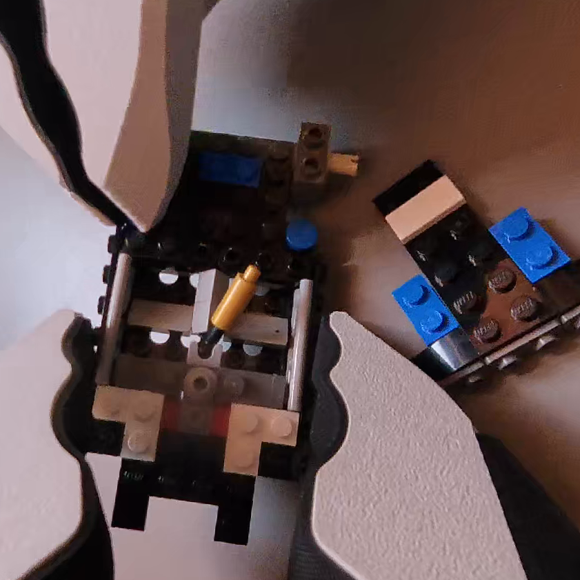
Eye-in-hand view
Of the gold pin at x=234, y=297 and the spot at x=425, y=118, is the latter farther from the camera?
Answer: Yes
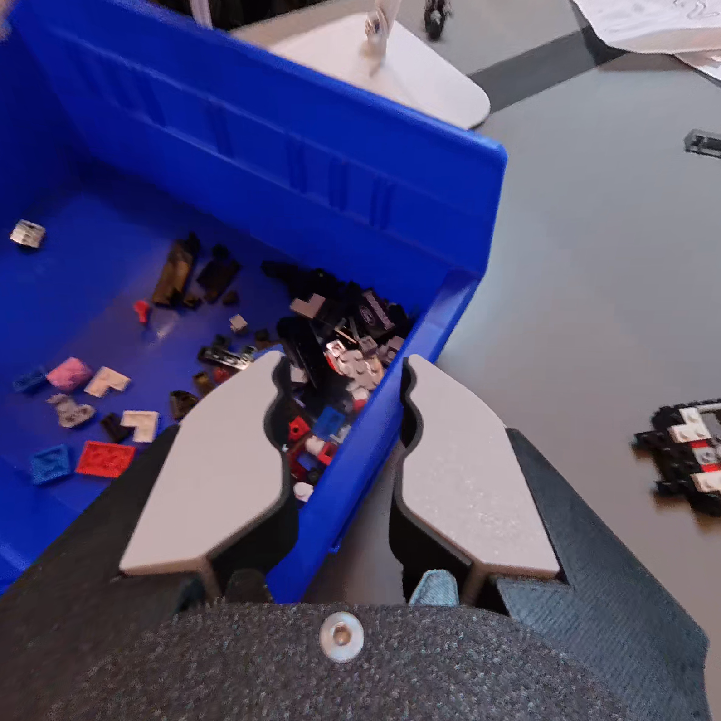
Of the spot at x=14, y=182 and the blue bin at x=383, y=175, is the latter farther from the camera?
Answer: No
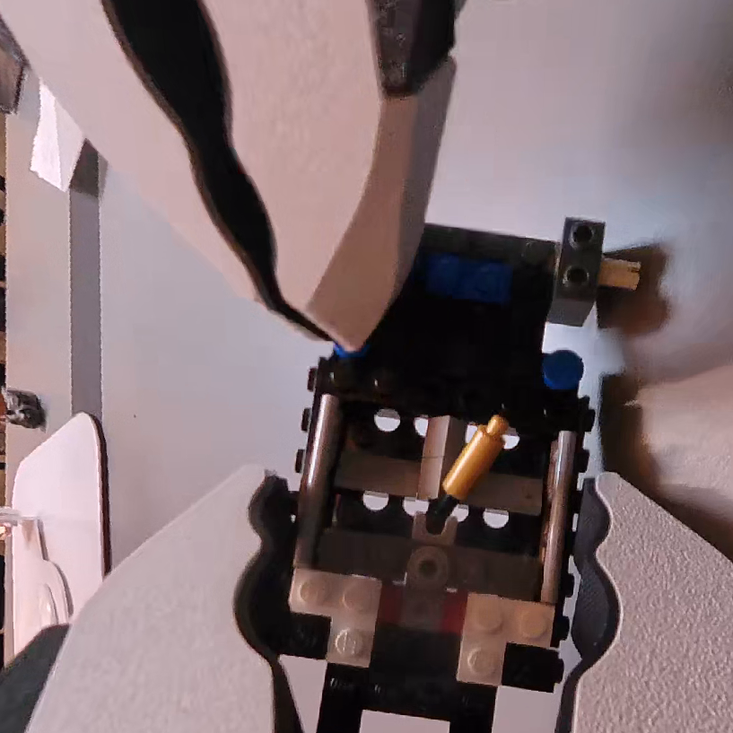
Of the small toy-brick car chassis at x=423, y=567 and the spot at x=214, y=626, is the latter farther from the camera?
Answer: No
